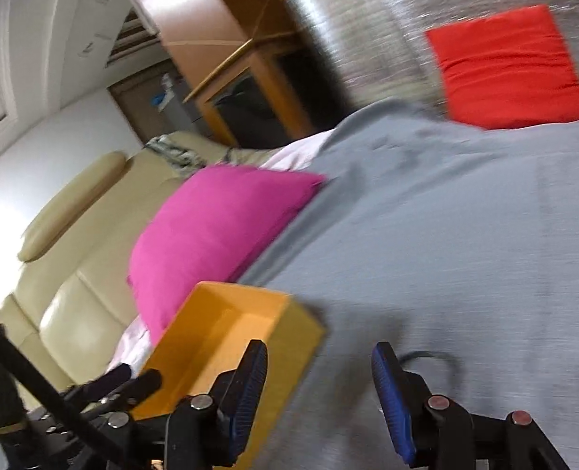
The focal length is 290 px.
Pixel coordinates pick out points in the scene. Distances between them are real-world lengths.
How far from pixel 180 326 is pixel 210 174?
1.138 feet

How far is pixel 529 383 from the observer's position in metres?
0.13

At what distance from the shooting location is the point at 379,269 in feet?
1.05

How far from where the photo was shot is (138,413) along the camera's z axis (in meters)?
0.29

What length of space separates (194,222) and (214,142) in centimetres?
77.0

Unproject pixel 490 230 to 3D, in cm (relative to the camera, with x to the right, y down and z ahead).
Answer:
(21.9, -1.1, 26.3)

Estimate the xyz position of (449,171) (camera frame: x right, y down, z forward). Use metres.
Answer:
(0.251, -0.108, 0.405)

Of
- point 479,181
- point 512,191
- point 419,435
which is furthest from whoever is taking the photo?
point 479,181

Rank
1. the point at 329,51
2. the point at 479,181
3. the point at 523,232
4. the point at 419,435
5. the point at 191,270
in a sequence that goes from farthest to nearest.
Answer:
the point at 329,51, the point at 191,270, the point at 479,181, the point at 523,232, the point at 419,435

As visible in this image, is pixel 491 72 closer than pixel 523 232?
No

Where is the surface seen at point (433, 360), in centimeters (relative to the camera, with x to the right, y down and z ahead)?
(11.5, 9.8, 19.4)

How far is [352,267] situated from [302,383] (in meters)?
0.16

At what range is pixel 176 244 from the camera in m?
0.47

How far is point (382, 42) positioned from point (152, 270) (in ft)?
3.02

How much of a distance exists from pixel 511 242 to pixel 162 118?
4.94m

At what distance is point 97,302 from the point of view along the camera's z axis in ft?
1.99

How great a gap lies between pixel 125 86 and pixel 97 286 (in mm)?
4557

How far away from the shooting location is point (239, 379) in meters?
0.09

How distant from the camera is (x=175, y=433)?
59 mm

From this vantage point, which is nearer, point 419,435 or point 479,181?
point 419,435

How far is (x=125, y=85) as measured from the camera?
12.088ft

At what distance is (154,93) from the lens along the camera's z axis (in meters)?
4.02
